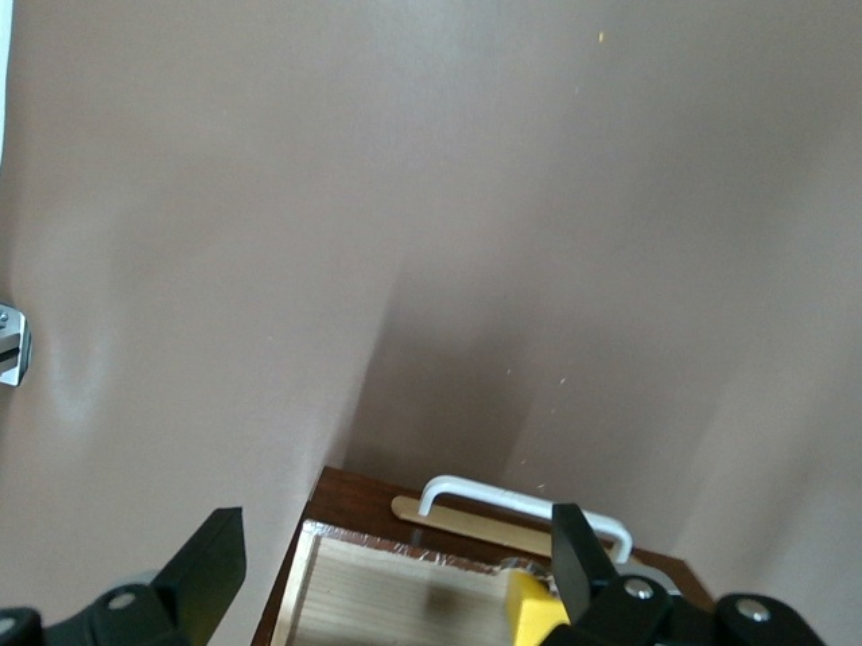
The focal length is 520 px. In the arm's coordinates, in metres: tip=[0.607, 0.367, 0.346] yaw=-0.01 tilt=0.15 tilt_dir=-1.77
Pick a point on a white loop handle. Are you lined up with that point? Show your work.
White loop handle: pixel (507, 498)
Going straight down, the gripper lands at: (428, 293)
Gap right in the picture ~ 0.060 m
Gap up in the picture ~ -0.127 m
Picture right, in the arm's axes = (cos(yaw), sin(yaw)) = (cos(-0.01), sin(-0.01)) = (1.000, -0.010)
Picture up, in the arm's axes = (-sin(yaw), cos(yaw)) = (0.010, 1.000)
Move = gap right * picture right + gap up * picture up = 0.060 * (1.000, -0.010) + (-0.127) * (0.010, 1.000) = (0.059, -0.128) m
Target = tip + move = (0.607, 0.367) + (0.059, -0.128) = (0.666, 0.239) m
Length of the move = sqrt(0.059**2 + (-0.128)**2) = 0.141 m
Lined up (within 0.02 m)? 0.141 >= 0.02, so no
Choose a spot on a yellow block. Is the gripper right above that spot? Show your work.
Yellow block: pixel (534, 611)
Going straight down, the gripper lands at: (428, 293)
Gap right in the picture ~ 0.079 m
Gap up in the picture ~ -0.207 m
Picture right, in the arm's axes = (cos(yaw), sin(yaw)) = (cos(-0.01), sin(-0.01)) = (1.000, -0.010)
Picture up, in the arm's axes = (-sin(yaw), cos(yaw)) = (0.010, 1.000)
Move = gap right * picture right + gap up * picture up = 0.079 * (1.000, -0.010) + (-0.207) * (0.010, 1.000) = (0.077, -0.208) m
Target = tip + move = (0.607, 0.367) + (0.077, -0.208) = (0.684, 0.159) m
Length of the move = sqrt(0.077**2 + (-0.208)**2) = 0.222 m
Lined up (within 0.02 m)? 0.222 >= 0.02, so no
